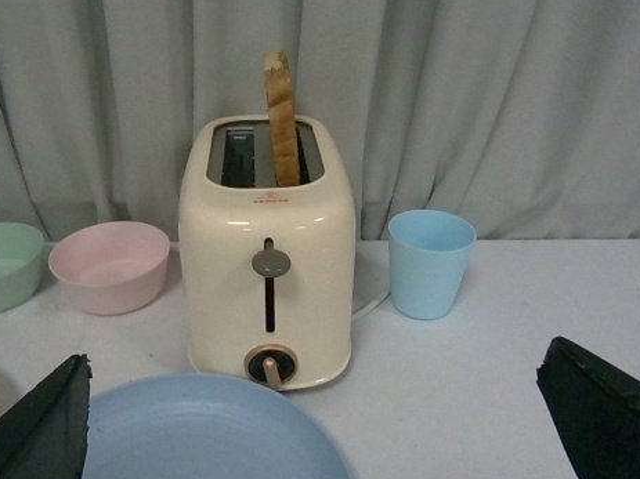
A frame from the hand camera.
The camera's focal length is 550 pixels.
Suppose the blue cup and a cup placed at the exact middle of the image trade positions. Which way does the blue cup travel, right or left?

left

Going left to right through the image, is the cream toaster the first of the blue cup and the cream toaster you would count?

yes

